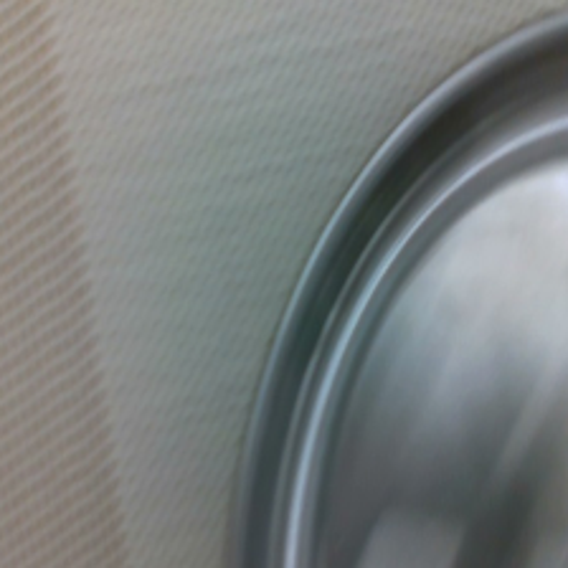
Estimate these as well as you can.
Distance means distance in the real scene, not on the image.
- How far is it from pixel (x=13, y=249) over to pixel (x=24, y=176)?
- Approximately 1.1cm.
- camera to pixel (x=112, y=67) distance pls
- Approximately 13.7cm.
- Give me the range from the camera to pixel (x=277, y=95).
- Approximately 13.9cm.
